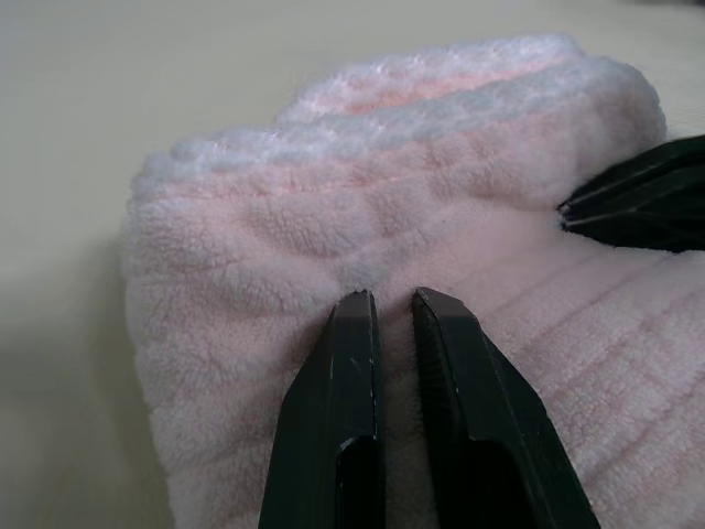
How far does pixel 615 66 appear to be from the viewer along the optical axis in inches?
5.43

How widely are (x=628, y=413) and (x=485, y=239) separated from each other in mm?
50

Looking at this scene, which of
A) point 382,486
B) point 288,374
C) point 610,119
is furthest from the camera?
point 610,119

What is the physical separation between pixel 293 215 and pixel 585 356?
0.228ft

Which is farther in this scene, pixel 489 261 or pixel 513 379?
pixel 489 261

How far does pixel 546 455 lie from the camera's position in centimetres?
5.8

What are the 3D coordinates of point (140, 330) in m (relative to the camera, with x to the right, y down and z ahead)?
(-0.040, 0.012, 0.083)

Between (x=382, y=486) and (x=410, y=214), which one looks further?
(x=410, y=214)

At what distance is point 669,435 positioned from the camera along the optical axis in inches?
3.18

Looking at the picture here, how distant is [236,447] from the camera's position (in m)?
0.08

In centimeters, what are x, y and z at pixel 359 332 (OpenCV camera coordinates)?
(0.1, 1.2, 7.9)

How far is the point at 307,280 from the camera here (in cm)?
9.2

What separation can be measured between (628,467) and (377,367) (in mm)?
49

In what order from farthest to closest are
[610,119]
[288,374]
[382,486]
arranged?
[610,119], [288,374], [382,486]

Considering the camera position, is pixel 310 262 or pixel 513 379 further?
pixel 310 262

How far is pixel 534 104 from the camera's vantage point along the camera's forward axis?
126mm

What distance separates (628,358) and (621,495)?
0.102 feet

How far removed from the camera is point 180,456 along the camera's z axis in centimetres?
7.5

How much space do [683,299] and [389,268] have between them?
0.07 metres

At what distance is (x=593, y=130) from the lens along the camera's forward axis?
0.422 ft

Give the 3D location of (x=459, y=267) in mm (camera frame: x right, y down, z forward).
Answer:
(27, 0, 108)

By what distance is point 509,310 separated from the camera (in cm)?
10.3
